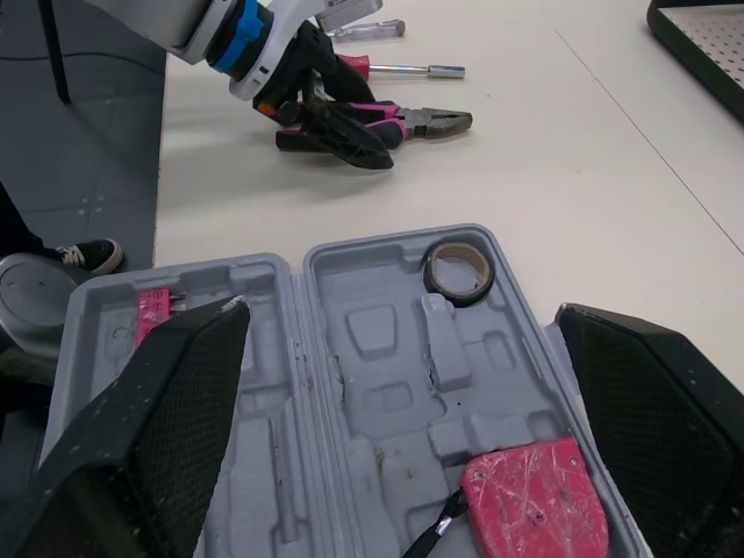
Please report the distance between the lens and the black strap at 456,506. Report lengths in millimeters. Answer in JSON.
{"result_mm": 205}

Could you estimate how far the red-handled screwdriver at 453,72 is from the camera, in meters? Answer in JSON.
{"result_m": 0.401}

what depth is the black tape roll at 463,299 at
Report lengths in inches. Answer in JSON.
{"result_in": 10.4}

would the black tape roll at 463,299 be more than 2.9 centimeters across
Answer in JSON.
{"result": true}

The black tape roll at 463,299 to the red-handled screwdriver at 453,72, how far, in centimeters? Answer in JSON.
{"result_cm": 24.1}

